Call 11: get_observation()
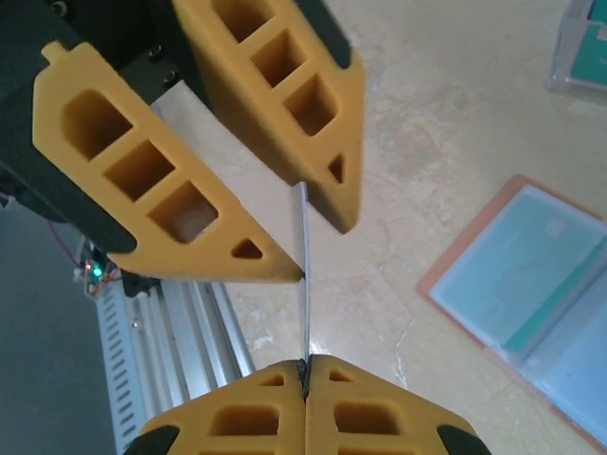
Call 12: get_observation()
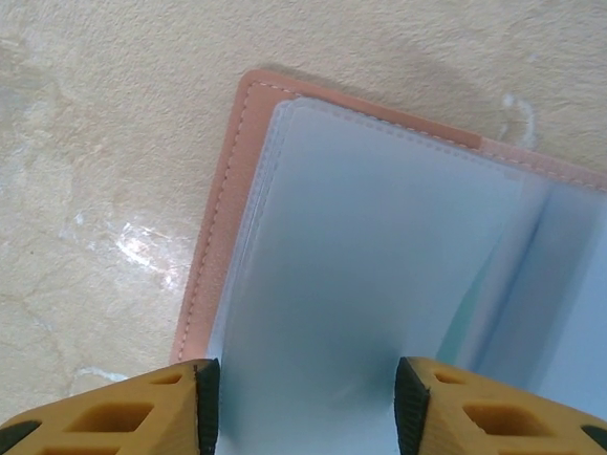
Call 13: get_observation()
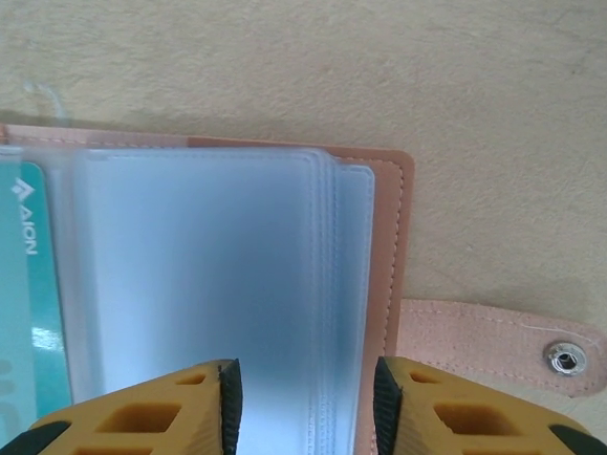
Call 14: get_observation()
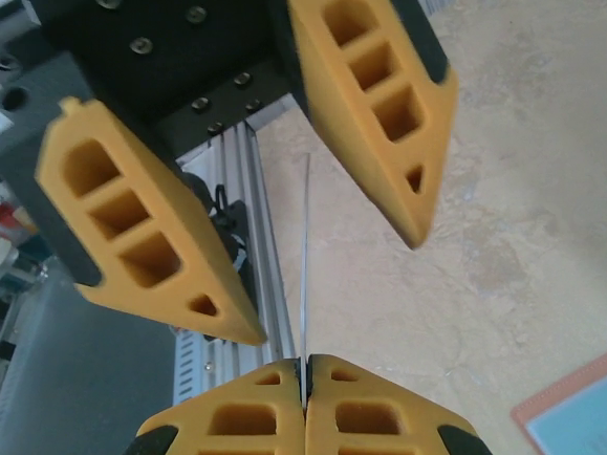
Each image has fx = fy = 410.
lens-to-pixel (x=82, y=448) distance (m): 0.484
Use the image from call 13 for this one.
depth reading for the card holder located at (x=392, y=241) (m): 0.114
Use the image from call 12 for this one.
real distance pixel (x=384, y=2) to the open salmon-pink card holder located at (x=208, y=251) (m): 0.076
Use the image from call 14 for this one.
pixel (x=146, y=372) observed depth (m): 0.499
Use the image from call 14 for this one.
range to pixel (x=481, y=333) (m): 0.317
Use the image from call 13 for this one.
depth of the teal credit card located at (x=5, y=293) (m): 0.102
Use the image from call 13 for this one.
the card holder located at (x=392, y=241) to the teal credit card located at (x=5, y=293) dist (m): 0.101
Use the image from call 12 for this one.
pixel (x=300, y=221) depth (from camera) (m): 0.098
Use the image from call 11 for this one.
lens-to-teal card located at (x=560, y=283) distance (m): 0.234
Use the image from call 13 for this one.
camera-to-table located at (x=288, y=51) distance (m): 0.105
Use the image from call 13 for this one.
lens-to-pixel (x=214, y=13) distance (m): 0.102
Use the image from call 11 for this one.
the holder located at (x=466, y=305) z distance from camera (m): 0.256
